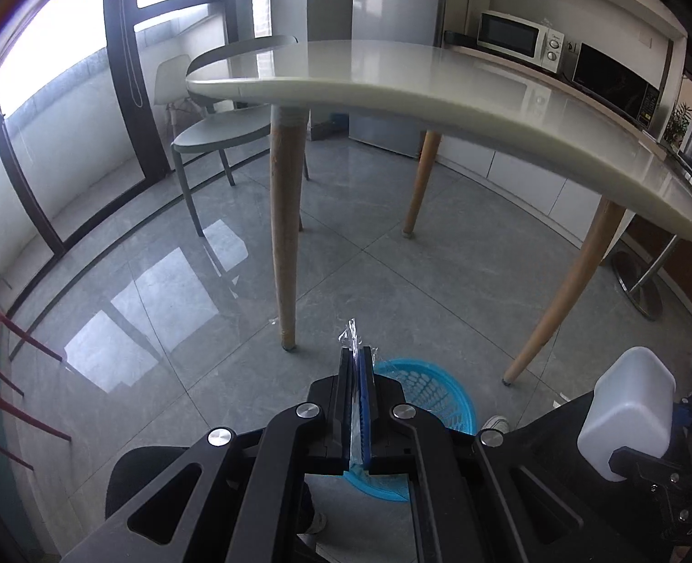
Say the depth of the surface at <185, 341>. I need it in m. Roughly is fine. 0.79 m.
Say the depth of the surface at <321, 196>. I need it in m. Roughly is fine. 1.25 m.
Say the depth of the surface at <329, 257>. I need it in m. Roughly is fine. 1.01 m.
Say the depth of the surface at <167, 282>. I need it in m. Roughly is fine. 0.94 m.
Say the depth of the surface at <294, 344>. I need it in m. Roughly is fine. 0.78 m.
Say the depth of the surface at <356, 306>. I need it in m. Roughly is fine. 0.88 m.
